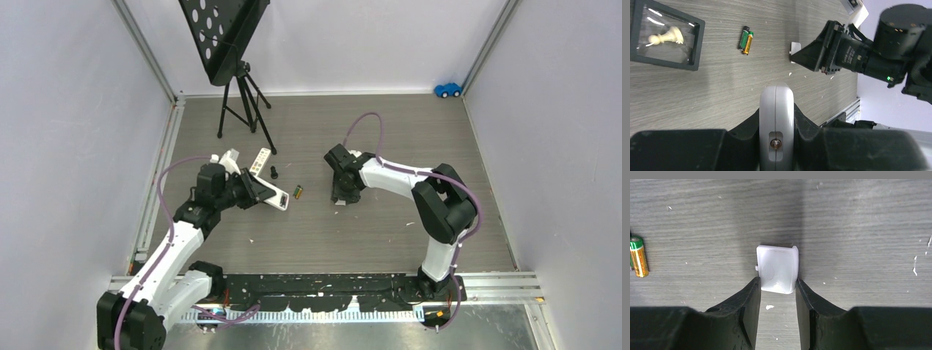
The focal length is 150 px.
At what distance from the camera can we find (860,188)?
10.3 centimetres

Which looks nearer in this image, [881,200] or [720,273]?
[881,200]

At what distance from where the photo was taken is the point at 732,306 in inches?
3.18

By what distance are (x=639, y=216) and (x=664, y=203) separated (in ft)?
0.10

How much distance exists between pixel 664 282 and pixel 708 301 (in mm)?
51

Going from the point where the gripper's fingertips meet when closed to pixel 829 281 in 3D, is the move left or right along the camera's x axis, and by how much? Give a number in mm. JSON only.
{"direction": "right", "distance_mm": 49}

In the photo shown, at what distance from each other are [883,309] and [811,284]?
0.12 m

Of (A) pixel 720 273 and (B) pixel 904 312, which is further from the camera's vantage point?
(A) pixel 720 273

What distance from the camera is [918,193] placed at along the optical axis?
102mm

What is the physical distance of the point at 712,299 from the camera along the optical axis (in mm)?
178

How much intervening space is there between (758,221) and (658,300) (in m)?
0.17

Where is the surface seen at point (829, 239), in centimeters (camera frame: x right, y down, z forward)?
(3.8, -2.0, 12.6)

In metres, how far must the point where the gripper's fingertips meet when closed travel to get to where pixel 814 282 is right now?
0.04

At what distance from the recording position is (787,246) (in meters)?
0.13

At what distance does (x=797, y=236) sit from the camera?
12.6cm

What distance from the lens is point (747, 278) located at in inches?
6.13

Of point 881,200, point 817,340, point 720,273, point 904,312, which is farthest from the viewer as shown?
point 720,273

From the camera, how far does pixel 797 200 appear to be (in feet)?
0.37

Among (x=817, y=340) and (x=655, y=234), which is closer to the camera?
(x=817, y=340)

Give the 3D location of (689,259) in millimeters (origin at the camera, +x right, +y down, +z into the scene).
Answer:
(-91, -5, 150)

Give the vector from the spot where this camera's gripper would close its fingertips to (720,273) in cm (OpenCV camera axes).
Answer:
(-5.9, -0.8, 0.6)

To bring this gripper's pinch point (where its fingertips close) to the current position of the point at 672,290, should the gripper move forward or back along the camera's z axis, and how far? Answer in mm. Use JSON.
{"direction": "forward", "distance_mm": 26}

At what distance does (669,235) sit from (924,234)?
211 mm

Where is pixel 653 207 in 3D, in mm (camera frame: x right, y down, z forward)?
(-105, -47, 125)

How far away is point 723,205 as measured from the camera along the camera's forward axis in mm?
119

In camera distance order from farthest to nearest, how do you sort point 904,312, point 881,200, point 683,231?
1. point 683,231
2. point 881,200
3. point 904,312

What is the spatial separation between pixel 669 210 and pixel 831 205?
0.13 m
